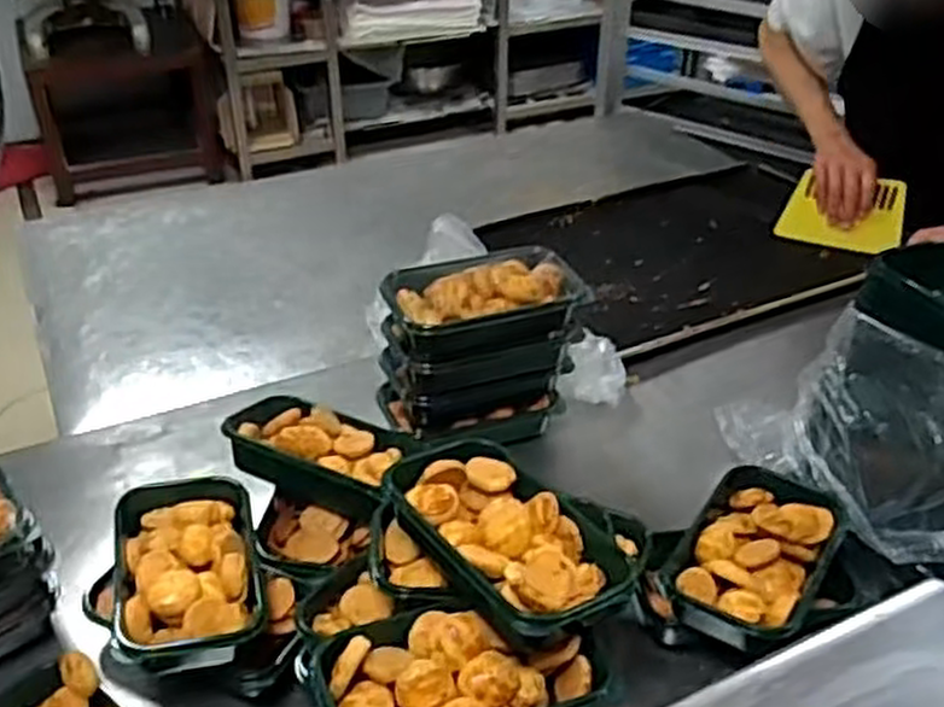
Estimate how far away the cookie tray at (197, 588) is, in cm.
76.1
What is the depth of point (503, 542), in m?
0.649
